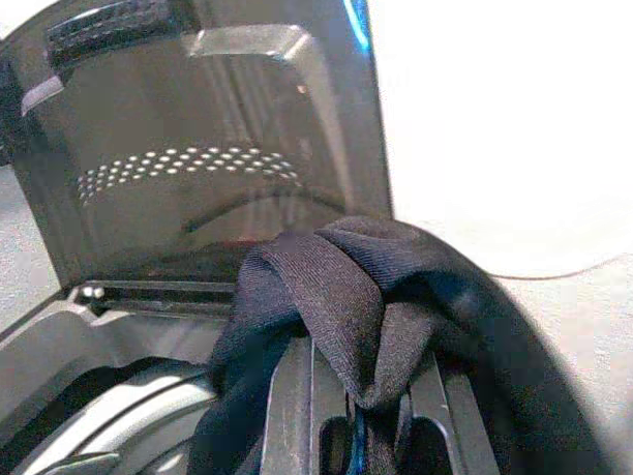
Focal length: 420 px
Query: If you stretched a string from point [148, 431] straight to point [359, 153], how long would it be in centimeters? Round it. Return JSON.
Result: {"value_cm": 43}
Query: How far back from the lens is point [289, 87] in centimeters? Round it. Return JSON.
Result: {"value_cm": 30}
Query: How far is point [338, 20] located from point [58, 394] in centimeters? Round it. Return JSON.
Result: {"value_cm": 49}
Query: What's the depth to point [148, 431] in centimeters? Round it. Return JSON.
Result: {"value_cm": 51}
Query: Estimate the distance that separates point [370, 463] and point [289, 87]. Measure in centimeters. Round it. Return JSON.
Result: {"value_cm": 27}
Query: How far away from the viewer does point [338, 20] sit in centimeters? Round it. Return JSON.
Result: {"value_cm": 26}
